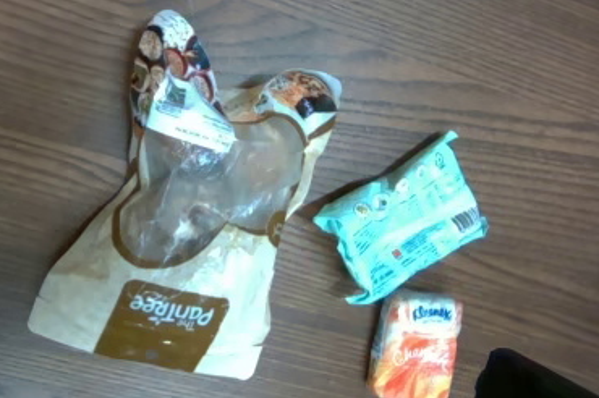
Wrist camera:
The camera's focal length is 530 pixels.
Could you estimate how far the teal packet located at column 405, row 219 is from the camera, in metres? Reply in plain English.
The depth of the teal packet located at column 405, row 219 is 0.352 meters.
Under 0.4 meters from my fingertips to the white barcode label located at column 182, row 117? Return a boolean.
true
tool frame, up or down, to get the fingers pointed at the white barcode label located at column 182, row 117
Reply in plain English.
In gripper coordinates, the vertical direction toward the white barcode label located at column 182, row 117 is down.
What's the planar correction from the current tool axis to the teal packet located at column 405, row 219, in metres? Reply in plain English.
The in-plane displacement from the gripper axis to the teal packet located at column 405, row 219 amounts to 0.121 meters right and 0.103 meters down.
